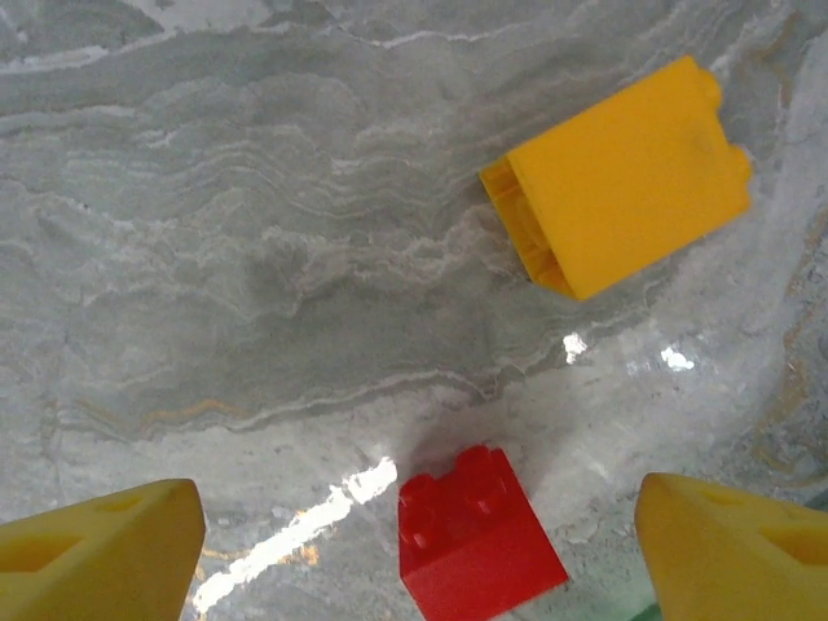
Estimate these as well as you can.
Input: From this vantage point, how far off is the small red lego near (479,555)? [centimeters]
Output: 10.6 cm
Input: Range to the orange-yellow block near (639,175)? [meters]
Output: 0.093 m
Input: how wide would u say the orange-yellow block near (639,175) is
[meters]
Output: 0.031 m
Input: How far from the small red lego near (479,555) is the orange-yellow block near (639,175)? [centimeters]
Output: 8.2 cm
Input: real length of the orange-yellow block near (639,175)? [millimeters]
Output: 48 mm
